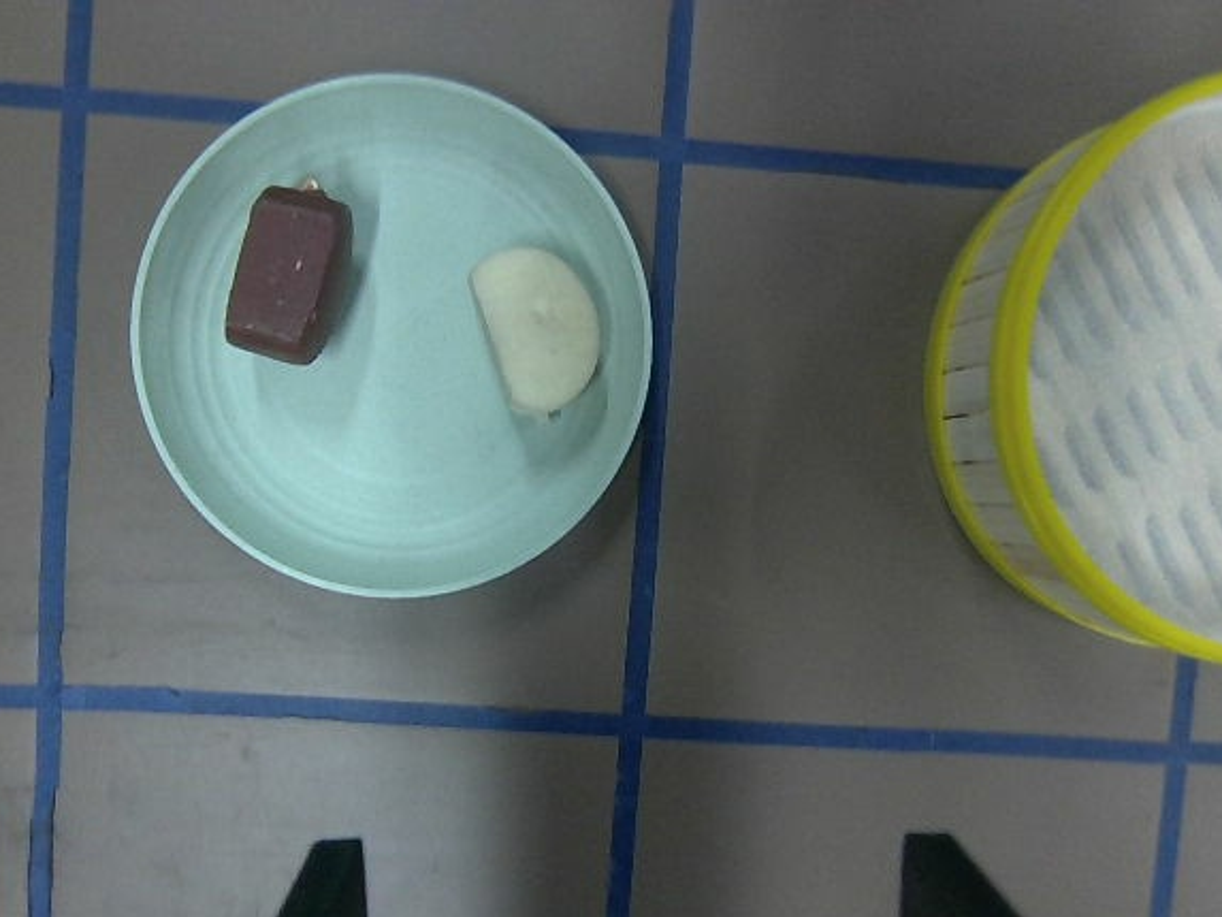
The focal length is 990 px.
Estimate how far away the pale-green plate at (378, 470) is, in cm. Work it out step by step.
True span ≈ 20.0 cm
Edge pixels: (390, 75), (390, 596)
Span in pixels = 596 − 75 = 521 px
Distance = focal length × true span / span in pixels = 990 × 20.0 / 521 = 38.0 cm
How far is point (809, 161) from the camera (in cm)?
40.9
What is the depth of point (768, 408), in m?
0.41
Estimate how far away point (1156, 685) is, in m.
0.43
